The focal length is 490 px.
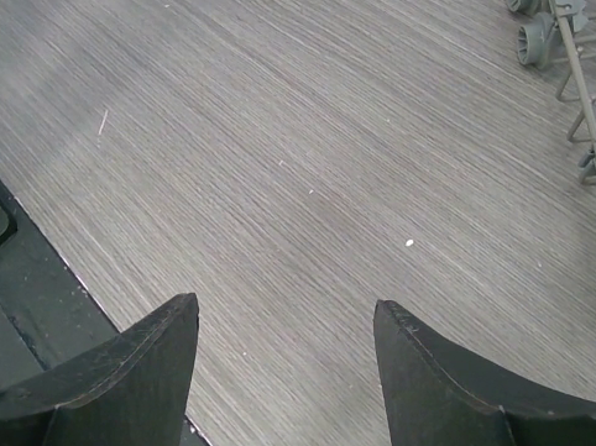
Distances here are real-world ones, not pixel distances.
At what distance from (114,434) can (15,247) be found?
0.377 metres

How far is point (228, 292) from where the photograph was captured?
1.127ft

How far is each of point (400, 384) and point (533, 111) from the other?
0.293 m

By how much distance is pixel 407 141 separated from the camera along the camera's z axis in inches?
13.92

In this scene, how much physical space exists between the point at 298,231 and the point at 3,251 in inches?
9.91

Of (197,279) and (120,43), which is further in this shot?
(120,43)

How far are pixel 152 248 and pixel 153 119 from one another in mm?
115

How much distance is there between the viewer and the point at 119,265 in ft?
1.214

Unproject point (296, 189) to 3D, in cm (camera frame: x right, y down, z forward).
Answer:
(-0.1, -2.4, 36.0)

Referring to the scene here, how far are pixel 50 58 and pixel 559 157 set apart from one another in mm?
446

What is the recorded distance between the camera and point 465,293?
1.014ft

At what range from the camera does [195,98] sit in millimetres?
408

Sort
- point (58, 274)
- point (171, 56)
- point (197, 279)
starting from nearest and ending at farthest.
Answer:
point (197, 279), point (58, 274), point (171, 56)

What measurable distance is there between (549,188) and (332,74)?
0.180m

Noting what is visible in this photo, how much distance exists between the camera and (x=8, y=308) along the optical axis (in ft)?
1.237

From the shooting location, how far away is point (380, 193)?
0.345 metres

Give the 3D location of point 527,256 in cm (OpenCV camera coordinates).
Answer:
(14.6, 2.1, 30.9)

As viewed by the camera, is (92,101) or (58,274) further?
(92,101)

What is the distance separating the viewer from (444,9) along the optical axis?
0.385 metres

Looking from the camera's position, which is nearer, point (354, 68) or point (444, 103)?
point (444, 103)

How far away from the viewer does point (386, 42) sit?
38.6 cm

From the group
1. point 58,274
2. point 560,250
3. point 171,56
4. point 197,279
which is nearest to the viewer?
point 560,250

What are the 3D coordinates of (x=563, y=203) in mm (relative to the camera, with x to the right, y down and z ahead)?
(172, -13, 315)
